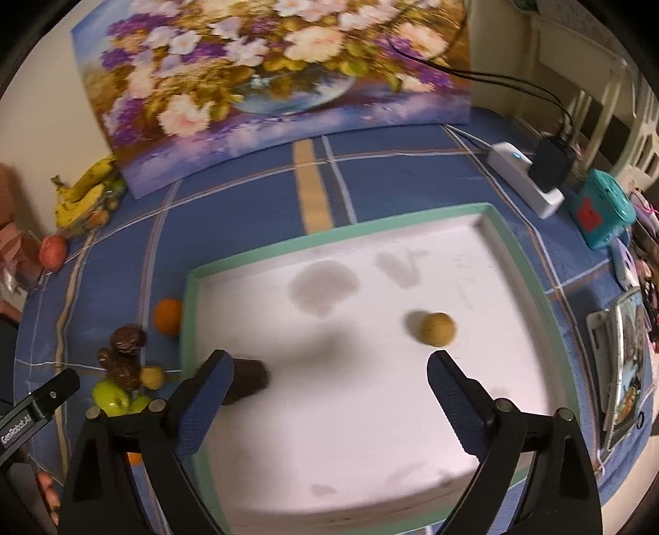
Q1. What's the distance to the spot at pixel x=375, y=412 from the camera position, in cm? Leave out the unit.
A1. 16.1

Q2. what is distance between the spot at pixel x=247, y=484 and the spot at pixel x=405, y=430
Measure in cm. Leave out the unit.
A2. 12.8

Q3. Between the spot at pixel x=347, y=459 and the spot at pixel x=117, y=253, what's the distance, in cm? Leave out the unit.
A3. 38.7

Q4. How far is the spot at pixel x=117, y=253 from me, looking through this camera, in cm? Leave out the unit.
A4. 27.3

